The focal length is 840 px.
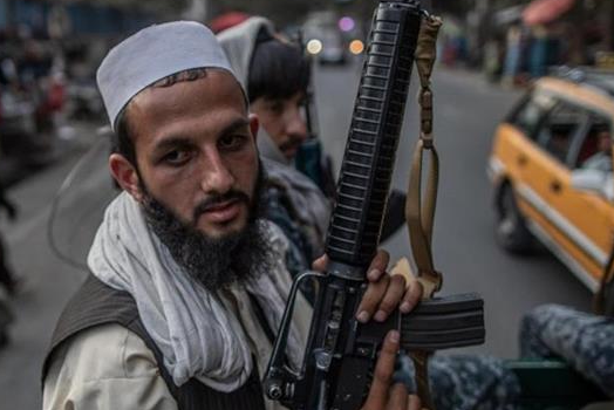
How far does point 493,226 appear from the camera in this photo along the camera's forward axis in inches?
291

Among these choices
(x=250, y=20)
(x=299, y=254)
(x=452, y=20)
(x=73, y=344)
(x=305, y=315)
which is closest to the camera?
(x=73, y=344)

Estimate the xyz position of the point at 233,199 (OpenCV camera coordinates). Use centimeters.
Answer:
(-14, -1, 161)

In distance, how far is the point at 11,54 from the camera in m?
14.8

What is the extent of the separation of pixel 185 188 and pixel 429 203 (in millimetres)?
455

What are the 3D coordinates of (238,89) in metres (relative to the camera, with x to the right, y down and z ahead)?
(-0.13, -0.22, 1.63)

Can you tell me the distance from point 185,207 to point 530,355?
201 centimetres

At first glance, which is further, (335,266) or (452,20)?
(452,20)

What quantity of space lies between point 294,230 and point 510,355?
219 cm

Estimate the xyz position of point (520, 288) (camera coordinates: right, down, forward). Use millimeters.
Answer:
(1491, 585, 5872)

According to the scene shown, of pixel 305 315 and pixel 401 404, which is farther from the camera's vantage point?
pixel 305 315

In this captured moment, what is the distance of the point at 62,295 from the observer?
665 cm

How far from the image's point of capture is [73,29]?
22483mm

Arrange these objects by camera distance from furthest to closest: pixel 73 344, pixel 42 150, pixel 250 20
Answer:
1. pixel 42 150
2. pixel 250 20
3. pixel 73 344

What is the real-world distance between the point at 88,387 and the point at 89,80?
70.5ft

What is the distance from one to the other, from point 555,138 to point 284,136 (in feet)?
13.4

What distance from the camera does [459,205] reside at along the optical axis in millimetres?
6575

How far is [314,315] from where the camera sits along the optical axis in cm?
158

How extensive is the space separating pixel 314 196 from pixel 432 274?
97 centimetres

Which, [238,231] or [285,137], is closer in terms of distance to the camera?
[238,231]

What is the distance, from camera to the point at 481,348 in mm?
3893

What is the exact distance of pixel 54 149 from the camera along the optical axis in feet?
46.6

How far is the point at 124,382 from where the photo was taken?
1432 mm
